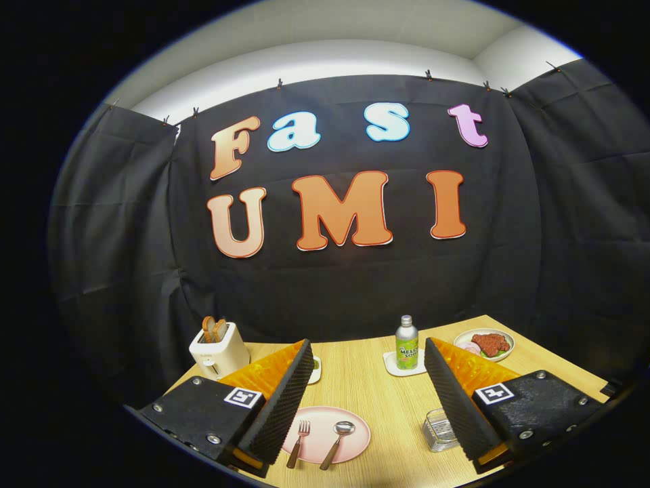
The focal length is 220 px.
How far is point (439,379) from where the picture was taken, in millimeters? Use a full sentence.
The range from the camera to point (439,379) is 87 millimeters.
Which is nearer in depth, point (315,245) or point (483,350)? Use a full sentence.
Checking point (315,245) against point (483,350), the one with less depth is point (483,350).
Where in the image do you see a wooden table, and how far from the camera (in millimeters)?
(376,392), 409 millimeters
